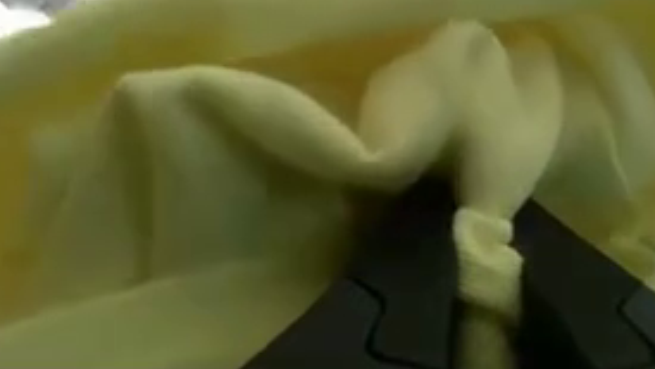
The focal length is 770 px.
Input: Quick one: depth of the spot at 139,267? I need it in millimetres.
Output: 120mm
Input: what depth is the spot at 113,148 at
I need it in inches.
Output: 4.5in
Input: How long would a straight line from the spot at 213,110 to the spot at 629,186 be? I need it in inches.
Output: 2.5in
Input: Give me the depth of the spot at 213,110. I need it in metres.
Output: 0.106m
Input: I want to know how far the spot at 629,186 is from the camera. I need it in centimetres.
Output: 11.7cm
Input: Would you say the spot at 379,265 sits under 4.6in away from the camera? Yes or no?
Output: yes
